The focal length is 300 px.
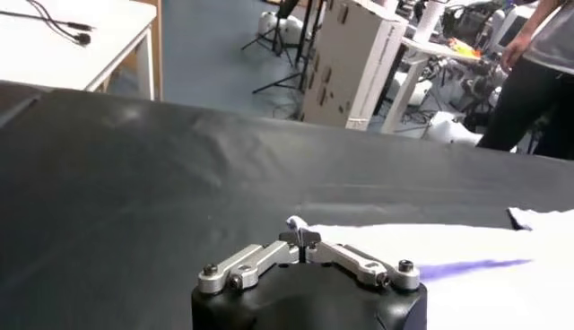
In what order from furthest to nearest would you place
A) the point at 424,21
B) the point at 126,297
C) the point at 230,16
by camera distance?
the point at 230,16 > the point at 424,21 > the point at 126,297

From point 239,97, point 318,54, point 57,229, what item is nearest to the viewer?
point 57,229

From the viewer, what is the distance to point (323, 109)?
5.318ft

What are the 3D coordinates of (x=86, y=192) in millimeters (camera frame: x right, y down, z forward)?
(-209, 28, 304)

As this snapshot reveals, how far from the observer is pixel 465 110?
2294 mm

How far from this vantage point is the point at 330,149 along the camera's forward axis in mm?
464

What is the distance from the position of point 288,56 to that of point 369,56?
2.13 m

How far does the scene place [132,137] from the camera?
38.4 centimetres

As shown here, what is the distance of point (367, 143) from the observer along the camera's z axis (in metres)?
0.50

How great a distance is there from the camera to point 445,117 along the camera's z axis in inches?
84.12

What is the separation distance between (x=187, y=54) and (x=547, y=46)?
2.51 metres

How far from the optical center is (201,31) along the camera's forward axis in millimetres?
3227

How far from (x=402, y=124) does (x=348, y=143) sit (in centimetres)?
218.7

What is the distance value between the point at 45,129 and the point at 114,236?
198mm

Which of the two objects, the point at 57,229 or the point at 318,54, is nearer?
the point at 57,229

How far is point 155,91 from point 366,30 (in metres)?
1.33

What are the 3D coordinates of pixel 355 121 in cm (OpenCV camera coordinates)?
(30.7, -19.9, 132.8)

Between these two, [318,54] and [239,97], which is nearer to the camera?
[318,54]

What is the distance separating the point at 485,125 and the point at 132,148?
7.432 feet

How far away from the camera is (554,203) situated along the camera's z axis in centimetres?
48.9

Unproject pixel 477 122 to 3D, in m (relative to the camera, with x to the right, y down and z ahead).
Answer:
(1.312, -0.299, 2.017)

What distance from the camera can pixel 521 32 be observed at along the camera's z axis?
1.15m

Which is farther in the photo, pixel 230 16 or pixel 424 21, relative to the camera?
pixel 230 16
